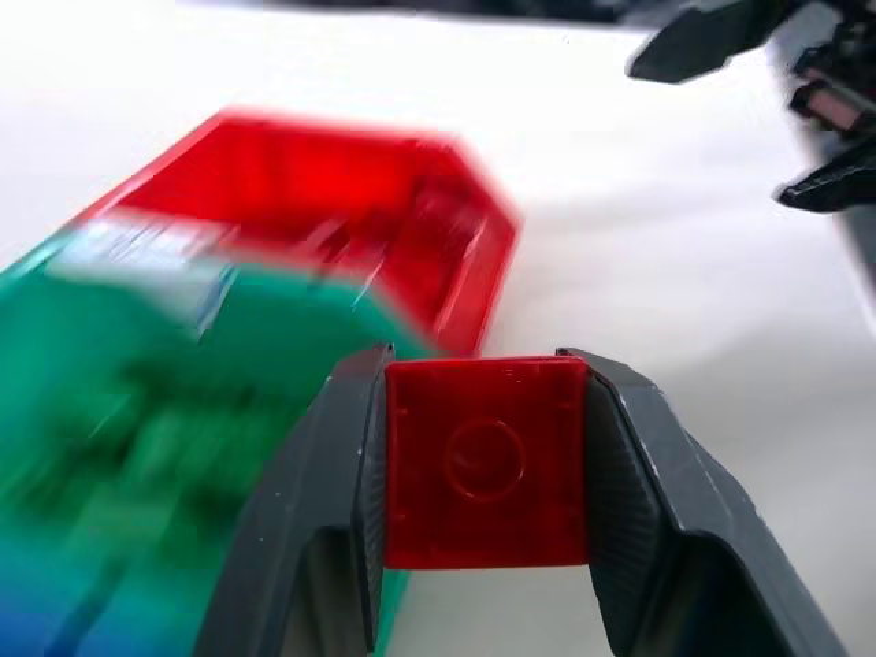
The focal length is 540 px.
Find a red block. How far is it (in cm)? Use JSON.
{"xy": [485, 459], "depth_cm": 8.3}
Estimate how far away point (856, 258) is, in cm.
31.3
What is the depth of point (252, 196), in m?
0.303
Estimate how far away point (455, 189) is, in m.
0.283
